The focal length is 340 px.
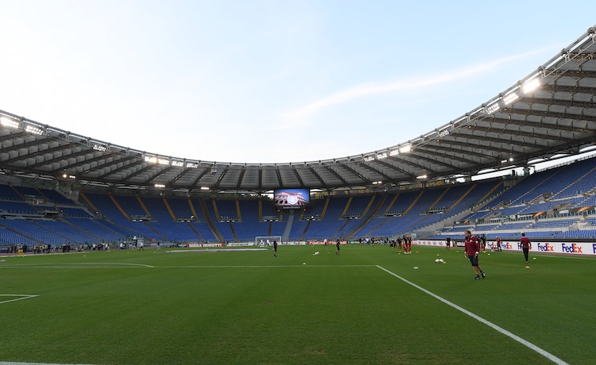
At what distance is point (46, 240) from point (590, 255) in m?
62.1

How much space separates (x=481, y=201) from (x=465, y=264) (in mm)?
45491

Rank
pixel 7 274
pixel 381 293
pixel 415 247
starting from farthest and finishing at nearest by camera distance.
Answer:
pixel 415 247 → pixel 7 274 → pixel 381 293

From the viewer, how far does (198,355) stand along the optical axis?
504 cm

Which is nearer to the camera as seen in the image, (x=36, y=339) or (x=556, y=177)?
(x=36, y=339)

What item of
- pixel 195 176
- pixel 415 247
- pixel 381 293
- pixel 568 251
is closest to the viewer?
pixel 381 293

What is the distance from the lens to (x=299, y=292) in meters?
10.7

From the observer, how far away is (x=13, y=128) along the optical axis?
35.9 meters

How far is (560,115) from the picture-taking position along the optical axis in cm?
3388

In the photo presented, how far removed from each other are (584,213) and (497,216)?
15485 millimetres

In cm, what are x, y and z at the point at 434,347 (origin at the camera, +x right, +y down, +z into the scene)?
(210, 255, 521)

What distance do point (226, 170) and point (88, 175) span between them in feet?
78.2

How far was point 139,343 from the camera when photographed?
18.6 feet

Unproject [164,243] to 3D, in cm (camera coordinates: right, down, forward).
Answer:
(-2521, 1144, 6359)

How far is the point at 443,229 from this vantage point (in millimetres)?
56000

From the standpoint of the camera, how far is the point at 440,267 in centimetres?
1783

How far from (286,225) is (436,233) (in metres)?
32.8

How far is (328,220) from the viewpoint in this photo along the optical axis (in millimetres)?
75375

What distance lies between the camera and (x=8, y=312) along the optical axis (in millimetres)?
8172

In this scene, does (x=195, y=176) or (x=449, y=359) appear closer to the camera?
(x=449, y=359)

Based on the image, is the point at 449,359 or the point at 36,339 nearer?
the point at 449,359

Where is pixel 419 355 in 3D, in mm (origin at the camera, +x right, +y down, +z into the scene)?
(1746, 2490, 4867)

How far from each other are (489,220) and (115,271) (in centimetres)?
4796
